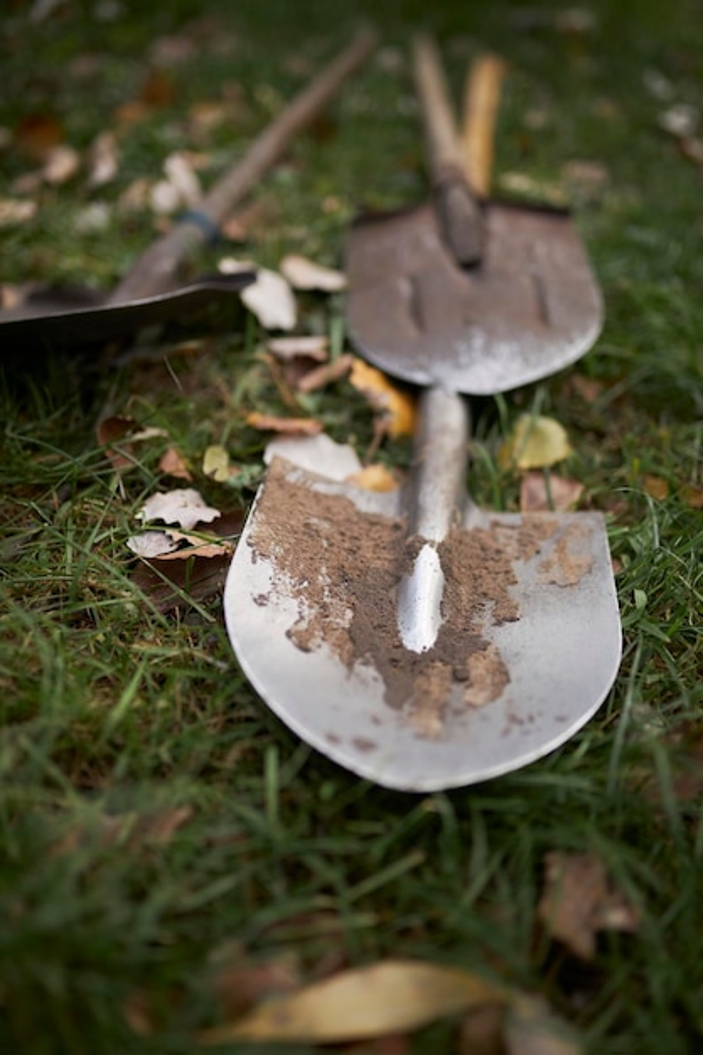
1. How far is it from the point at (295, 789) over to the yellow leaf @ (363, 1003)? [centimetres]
10.9 cm
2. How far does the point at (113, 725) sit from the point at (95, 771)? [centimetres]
2.4 cm
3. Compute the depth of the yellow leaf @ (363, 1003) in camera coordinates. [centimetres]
54.0 cm
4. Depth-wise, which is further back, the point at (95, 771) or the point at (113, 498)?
The point at (113, 498)
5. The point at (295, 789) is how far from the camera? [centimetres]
61.0 cm
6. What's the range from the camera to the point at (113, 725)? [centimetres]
61.6 cm
